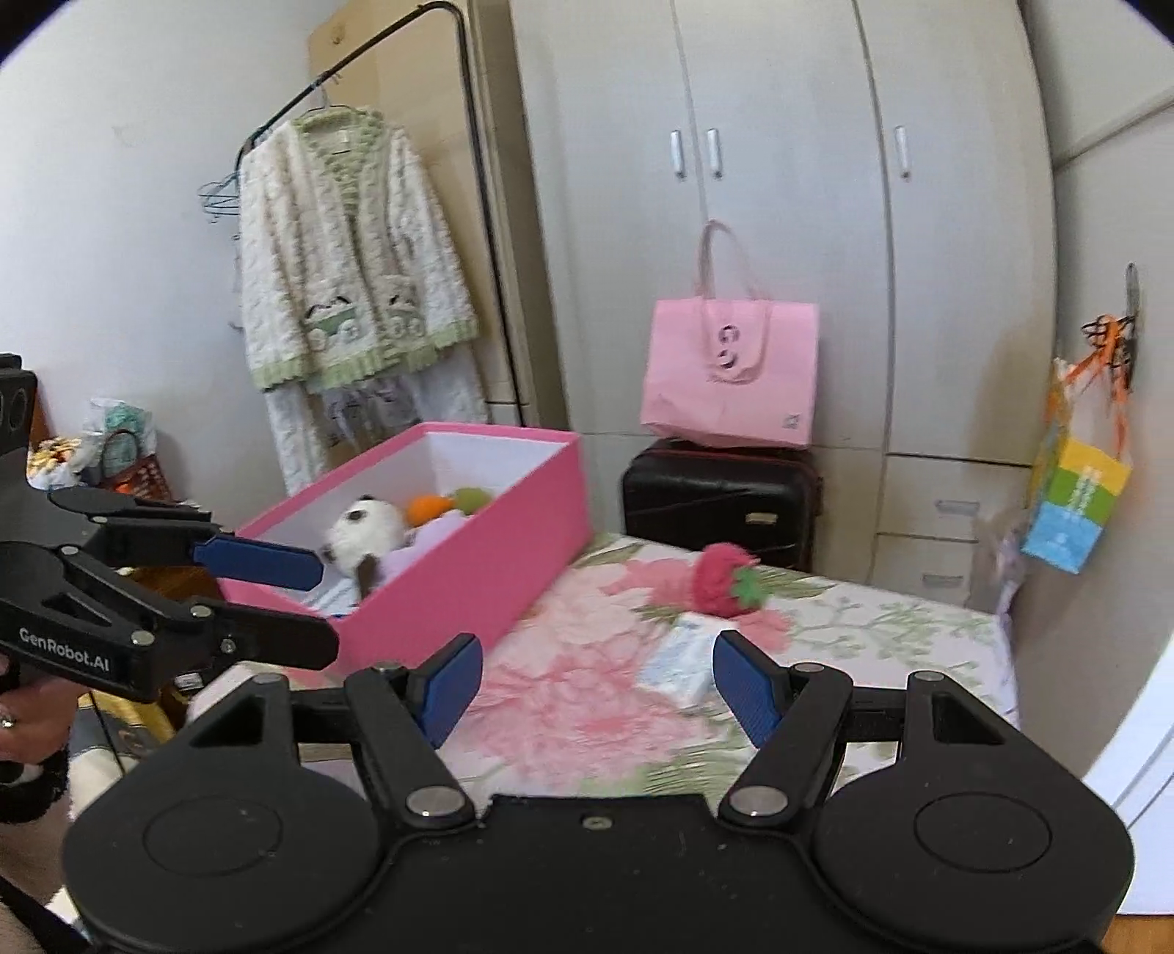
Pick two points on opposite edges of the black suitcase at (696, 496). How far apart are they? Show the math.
Physical size ≈ 36.3 cm
Edges: (622, 487), (819, 512)
Apparent size = √((819 - 622)² + (512 - 487)²) = 199 px
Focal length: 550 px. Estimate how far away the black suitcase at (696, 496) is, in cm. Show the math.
Depth = focal length × physical size / apparent size = 550 × 36.3 / 199 = 100.3 cm
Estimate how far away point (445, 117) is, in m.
1.07
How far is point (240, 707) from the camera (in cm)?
7.3
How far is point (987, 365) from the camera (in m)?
0.81
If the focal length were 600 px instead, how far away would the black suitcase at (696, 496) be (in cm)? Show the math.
Depth = focal length × physical size / apparent size = 600 × 36.3 / 199 = 109.4 cm
